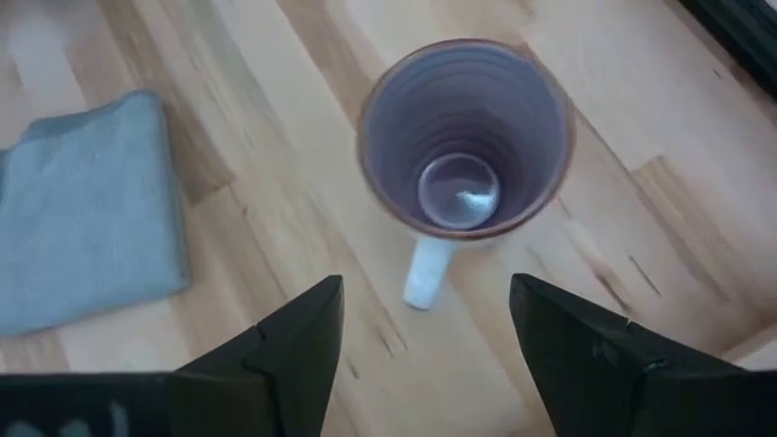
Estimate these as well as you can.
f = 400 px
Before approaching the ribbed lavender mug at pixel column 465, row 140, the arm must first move 34 millimeters right and 18 millimeters up.
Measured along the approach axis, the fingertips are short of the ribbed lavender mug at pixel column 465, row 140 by 141 millimeters.
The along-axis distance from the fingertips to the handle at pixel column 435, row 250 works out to 55 millimeters.
